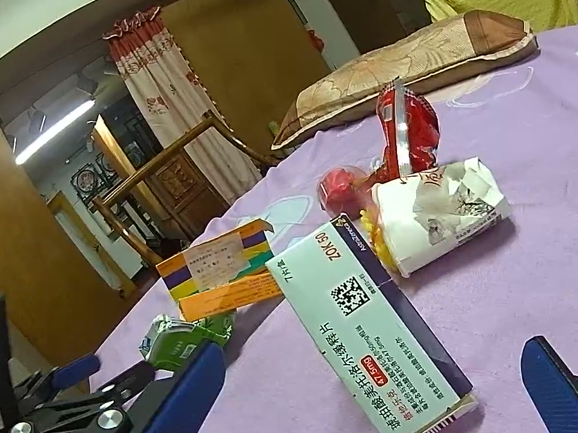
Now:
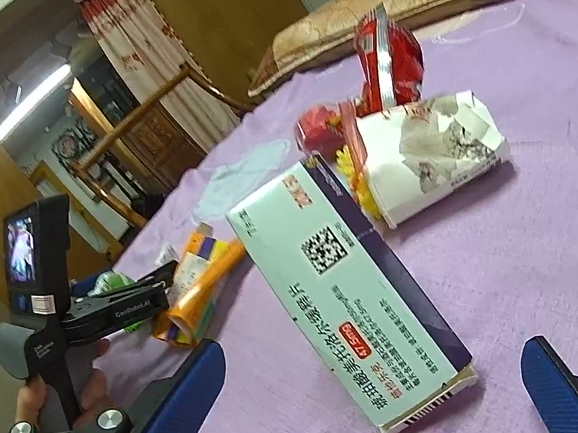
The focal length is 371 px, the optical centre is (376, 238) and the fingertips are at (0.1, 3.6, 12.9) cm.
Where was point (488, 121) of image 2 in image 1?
[490, 182]
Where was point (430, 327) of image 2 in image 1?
[438, 361]
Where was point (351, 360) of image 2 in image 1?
[370, 387]
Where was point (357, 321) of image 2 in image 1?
[376, 355]
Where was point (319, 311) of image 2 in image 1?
[344, 346]
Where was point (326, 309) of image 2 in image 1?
[351, 345]
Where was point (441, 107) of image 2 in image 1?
[452, 173]
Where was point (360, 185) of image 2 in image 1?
[377, 239]
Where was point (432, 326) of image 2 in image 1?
[439, 360]
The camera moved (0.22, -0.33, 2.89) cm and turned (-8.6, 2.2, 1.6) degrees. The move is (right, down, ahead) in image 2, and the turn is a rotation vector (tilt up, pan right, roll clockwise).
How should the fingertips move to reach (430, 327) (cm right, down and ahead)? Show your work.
Match in image 1: (438, 361)
Lens distortion: too large to triangulate
Depth by eye ≈ 12.9 cm
Right of the camera ≈ 2.0 cm
Down from the camera ≈ 3.2 cm
From the fingertips = (right, down, depth) − fingertips = (2.0, 3.2, 12.9) − (0.1, 3.6, 12.9) = (1.9, -0.4, 0.0) cm
If I closed now, would that point be between the fingertips? yes
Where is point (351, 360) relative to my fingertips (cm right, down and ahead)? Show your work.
Match in image 1: (370, 387)
Lens distortion: too large to triangulate
Depth by eye ≈ 12.7 cm
Right of the camera = (x − centre x) × depth / focal length = (351 − 376) × 12.7 / 371 = -0.9 cm
Down from the camera = (y − centre y) × depth / focal length = (360 − 238) × 12.7 / 371 = 4.2 cm
From the fingertips = (right, down, depth) − fingertips = (-0.9, 4.2, 12.7) − (0.1, 3.6, 12.9) = (-1.0, 0.6, -0.2) cm
If I closed now, would that point be between the fingertips? yes
